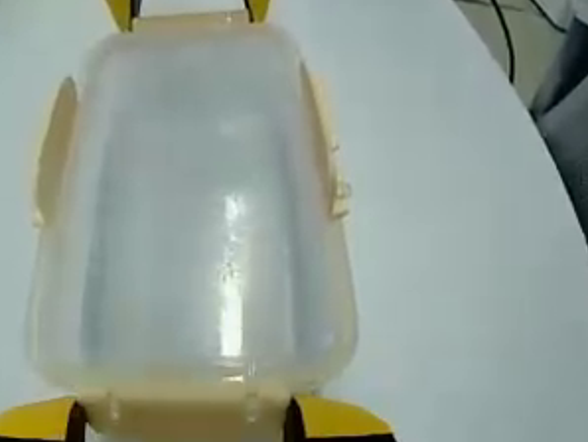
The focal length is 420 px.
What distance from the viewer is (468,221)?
9.34 inches

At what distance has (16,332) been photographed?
17.2 cm

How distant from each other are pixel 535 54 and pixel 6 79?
7.337ft

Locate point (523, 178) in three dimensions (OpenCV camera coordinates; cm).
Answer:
(16.4, -2.7, 26.1)

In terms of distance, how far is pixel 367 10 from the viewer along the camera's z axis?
33.7 cm

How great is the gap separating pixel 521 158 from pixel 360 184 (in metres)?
0.135

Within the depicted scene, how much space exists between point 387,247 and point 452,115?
0.408 ft

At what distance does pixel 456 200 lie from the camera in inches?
9.60

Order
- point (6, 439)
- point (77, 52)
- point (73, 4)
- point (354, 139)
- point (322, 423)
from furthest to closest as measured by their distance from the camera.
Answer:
point (73, 4) → point (77, 52) → point (354, 139) → point (322, 423) → point (6, 439)

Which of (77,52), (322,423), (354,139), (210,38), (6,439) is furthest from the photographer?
(77,52)

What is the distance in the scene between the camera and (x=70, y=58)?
274 millimetres

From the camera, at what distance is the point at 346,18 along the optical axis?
0.326 metres

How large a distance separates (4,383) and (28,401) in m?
0.017

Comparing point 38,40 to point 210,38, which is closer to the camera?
point 210,38

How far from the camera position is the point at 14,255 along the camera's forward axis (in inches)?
7.57

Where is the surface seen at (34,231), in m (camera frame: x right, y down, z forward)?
(-0.143, 0.007, 0.200)

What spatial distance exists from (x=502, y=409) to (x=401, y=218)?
0.398 ft

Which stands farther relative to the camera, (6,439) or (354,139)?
(354,139)

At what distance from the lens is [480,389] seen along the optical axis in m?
0.189

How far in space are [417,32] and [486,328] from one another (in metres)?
0.250

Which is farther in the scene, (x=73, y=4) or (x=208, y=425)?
(x=73, y=4)

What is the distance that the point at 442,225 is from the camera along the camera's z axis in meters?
0.233

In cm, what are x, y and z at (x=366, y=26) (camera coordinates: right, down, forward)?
(6.7, -16.0, 32.3)
